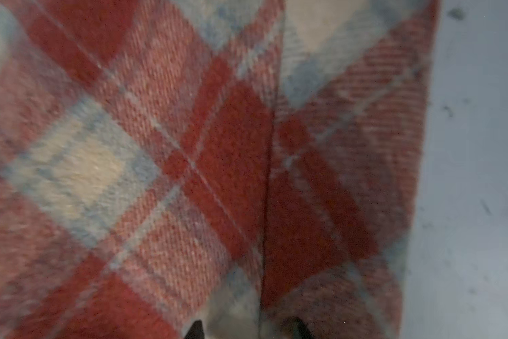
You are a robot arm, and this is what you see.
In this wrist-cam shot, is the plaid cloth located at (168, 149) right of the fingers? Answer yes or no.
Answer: no
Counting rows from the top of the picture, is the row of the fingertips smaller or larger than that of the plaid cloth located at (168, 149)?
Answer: The row number is larger for the fingertips.
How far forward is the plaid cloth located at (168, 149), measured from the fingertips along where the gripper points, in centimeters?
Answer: 2.9 cm more.
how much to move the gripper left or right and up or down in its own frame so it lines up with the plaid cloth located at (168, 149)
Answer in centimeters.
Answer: Go 2.9 cm left and 6.3 cm up.
